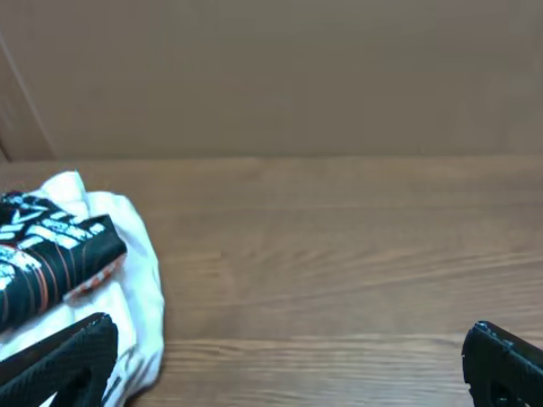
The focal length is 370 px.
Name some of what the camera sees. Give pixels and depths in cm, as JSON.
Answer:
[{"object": "brown wall", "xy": [325, 78], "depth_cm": 58.1}]

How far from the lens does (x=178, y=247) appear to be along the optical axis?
0.464 m

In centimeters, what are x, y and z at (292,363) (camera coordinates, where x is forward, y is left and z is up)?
(32.3, -1.9, -14.1)

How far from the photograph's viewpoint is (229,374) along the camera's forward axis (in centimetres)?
31.8

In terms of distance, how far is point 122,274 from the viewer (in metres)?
0.381

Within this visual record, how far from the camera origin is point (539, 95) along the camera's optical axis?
571mm

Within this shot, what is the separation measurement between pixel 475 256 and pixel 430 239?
0.179 ft

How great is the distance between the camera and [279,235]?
472 millimetres

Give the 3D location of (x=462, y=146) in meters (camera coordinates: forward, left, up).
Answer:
(0.631, -0.338, 0.102)

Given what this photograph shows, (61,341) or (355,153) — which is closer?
(61,341)

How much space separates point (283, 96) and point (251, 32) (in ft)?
0.355

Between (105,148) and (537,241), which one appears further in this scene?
(105,148)

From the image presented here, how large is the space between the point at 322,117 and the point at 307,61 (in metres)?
0.095

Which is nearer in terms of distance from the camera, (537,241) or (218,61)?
(537,241)

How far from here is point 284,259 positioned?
0.435 m

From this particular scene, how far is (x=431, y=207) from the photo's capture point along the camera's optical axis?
1.654 feet

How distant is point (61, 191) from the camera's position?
1.312ft

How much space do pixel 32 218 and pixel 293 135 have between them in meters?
0.416
